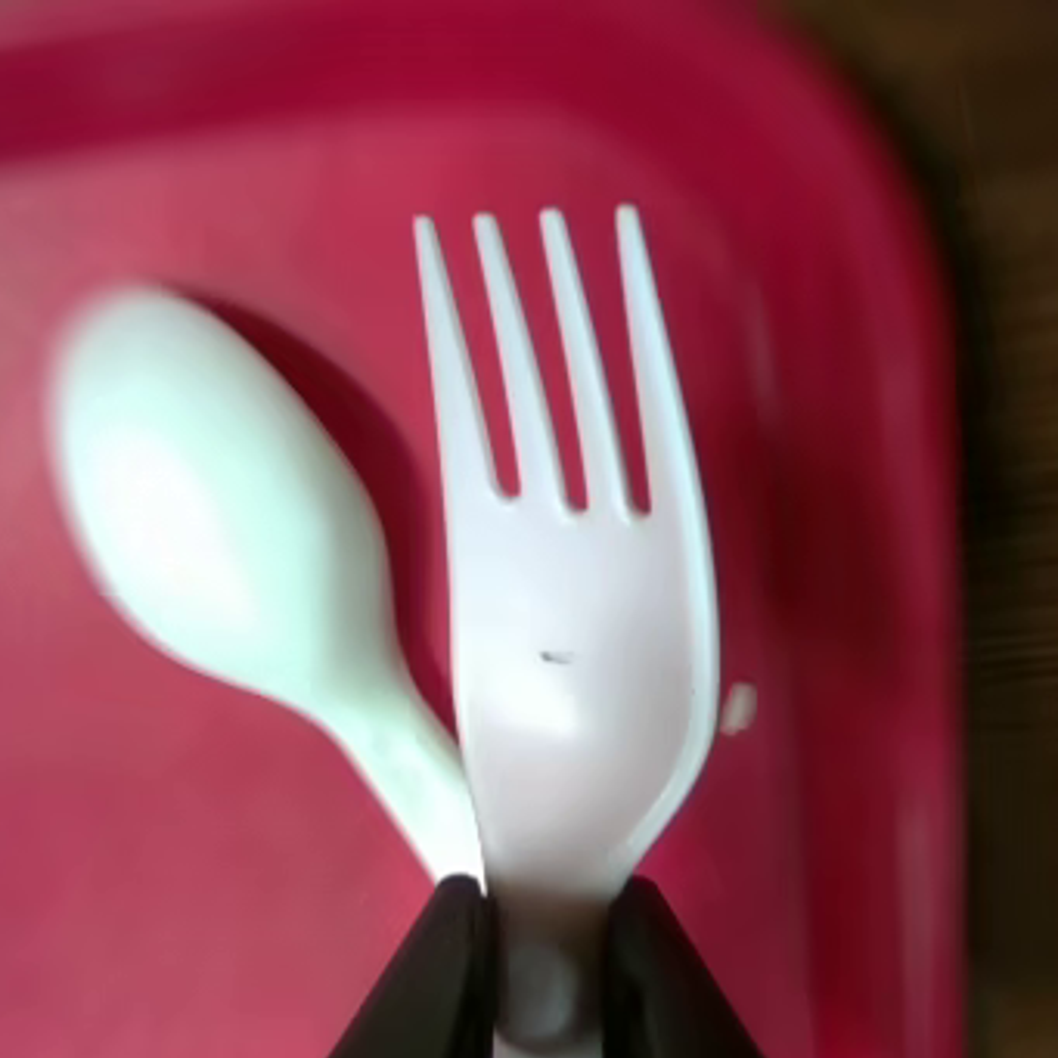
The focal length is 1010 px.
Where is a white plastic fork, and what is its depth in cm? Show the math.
Pixel: (581, 584)
Edges: (455, 669), (718, 647)
Apparent span = √((718 − 455)² + (669 − 647)²) = 264 px
Real span ≈ 2.7 cm
Distance = focal length × real span ÷ apparent span = 1010 × 2.7 ÷ 264 = 10.3 cm
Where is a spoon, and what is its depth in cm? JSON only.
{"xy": [218, 510], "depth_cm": 11.1}
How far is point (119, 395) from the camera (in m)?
0.112
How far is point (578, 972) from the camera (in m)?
0.085
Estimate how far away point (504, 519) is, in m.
0.103
